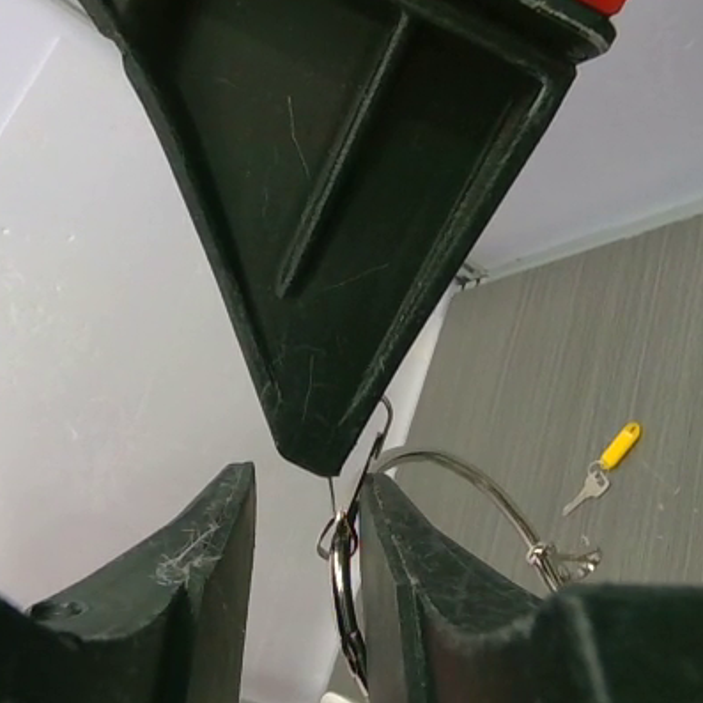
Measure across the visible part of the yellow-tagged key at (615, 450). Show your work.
True size ≈ 4.9 cm
Edges: (602, 467), (639, 424)
Size in the image = sqrt((639 - 602)^2 + (467 - 424)^2) = 57 px
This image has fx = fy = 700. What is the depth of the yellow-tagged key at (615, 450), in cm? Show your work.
Distance = focal length * true size / size in the image = 700 * 4.9 / 57 = 60.2 cm
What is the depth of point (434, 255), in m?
0.114
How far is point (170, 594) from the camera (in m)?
0.080
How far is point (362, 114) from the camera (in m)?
0.103
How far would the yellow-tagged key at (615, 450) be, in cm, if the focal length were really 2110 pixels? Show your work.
Distance = focal length * true size / size in the image = 2110 * 4.9 / 57 = 181.4 cm
